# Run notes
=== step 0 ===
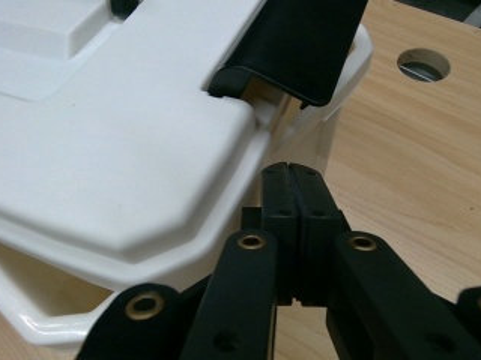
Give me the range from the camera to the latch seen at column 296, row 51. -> ~9.8 cm.
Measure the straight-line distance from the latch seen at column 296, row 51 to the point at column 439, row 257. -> ~18.8 cm.
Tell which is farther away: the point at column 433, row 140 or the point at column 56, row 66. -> The point at column 433, row 140.
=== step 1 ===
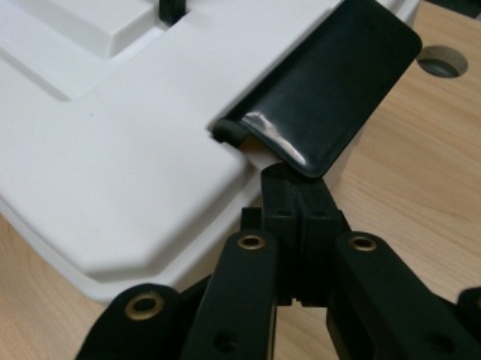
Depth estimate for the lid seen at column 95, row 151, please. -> ~10.1 cm.
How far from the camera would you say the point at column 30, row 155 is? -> ~12.0 cm.
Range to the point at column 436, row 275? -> ~21.0 cm.
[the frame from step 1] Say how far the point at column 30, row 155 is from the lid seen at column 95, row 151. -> ~3.6 cm.
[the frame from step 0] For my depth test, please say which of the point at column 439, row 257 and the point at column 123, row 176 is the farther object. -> The point at column 439, row 257.
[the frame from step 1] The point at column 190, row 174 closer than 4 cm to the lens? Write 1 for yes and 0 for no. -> 0
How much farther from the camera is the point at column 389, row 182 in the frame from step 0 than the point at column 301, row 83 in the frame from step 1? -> 15.1 cm.
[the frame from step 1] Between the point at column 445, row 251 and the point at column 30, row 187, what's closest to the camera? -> The point at column 30, row 187.
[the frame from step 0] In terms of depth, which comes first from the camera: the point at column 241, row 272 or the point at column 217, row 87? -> The point at column 241, row 272.
